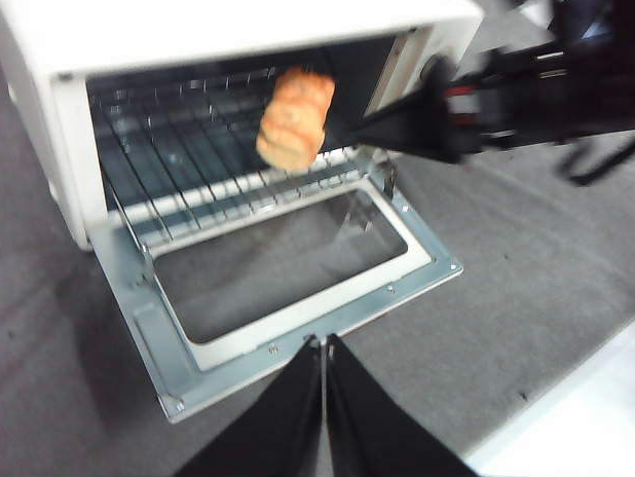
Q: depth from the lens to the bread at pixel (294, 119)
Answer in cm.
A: About 38.9 centimeters
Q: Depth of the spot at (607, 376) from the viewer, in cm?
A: About 46.8 centimeters
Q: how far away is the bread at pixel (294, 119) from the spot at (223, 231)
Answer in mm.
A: About 116 millimeters
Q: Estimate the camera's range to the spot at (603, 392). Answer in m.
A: About 0.456 meters
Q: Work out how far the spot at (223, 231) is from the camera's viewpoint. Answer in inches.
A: About 16.3 inches
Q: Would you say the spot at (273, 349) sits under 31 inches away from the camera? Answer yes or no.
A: Yes
